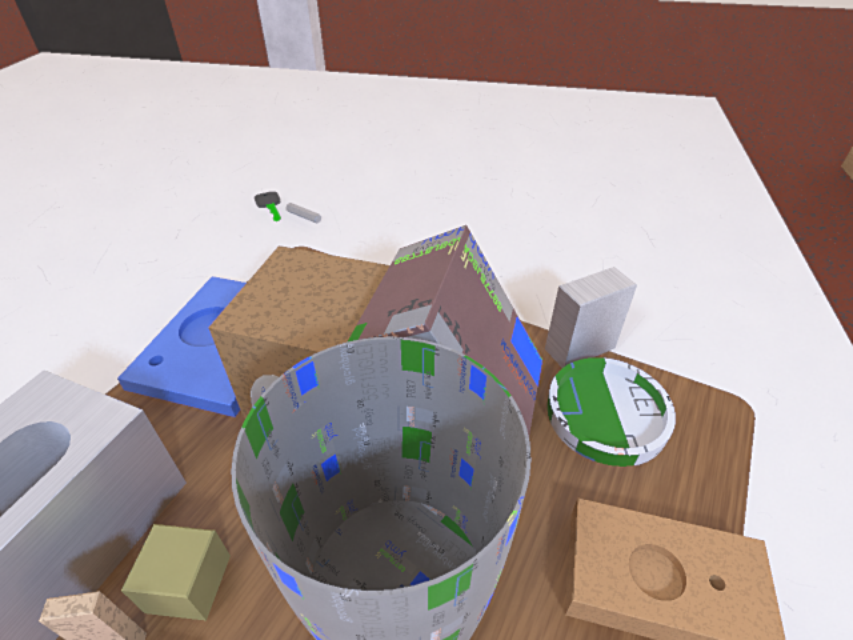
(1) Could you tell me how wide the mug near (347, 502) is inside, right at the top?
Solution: 92mm.
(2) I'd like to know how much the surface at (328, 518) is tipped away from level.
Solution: 84°.
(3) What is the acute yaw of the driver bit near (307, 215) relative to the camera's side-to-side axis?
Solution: 34°.
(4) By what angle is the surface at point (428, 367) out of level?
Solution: 90°.
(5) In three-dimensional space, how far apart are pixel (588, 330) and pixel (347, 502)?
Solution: 177mm.
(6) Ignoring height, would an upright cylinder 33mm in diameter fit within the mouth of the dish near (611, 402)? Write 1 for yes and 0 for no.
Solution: 1
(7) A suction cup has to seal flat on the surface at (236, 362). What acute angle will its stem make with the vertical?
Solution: 90°.
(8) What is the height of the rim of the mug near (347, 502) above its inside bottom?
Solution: 114mm.
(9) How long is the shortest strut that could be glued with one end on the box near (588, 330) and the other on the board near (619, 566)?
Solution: 101mm.
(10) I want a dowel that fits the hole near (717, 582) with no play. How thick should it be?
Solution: 7mm.
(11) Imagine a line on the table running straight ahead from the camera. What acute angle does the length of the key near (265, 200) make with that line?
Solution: 25°.
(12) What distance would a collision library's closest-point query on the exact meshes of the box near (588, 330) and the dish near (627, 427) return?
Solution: 5mm.
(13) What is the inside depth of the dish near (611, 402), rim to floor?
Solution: 9mm.
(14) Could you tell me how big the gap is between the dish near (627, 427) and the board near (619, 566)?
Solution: 35mm.
